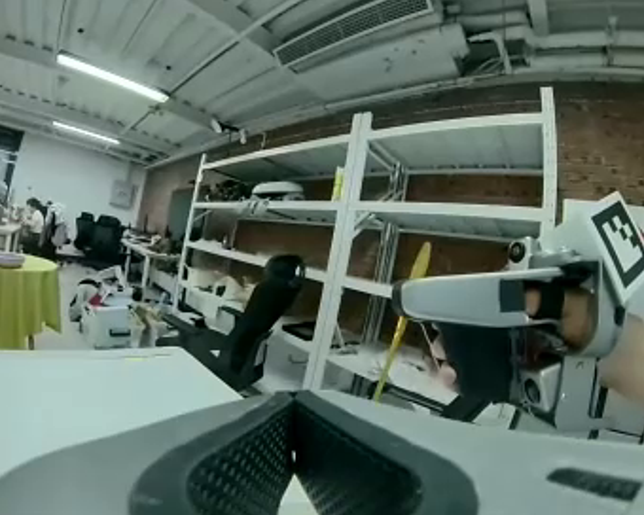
Prompt: What's the distance to point (x=245, y=372) from the camera position in cm? Number only.
Response: 147

Prompt: Would you say point (x=417, y=349) lies more than 300 cm from where the camera is? Reply YES or NO.
Response: NO

Prompt: Tell me the distance from the viewpoint to point (x=444, y=199). [cm] Number only.
Response: 193

Prompt: Camera-to-point (x=525, y=260) range in cm? Number only.
Response: 21

Prompt: How far off is point (x=417, y=349) from point (x=444, y=199) in cm? Number only.
Response: 102

Prompt: Camera distance of point (x=514, y=158) in cm? Number only.
Response: 149

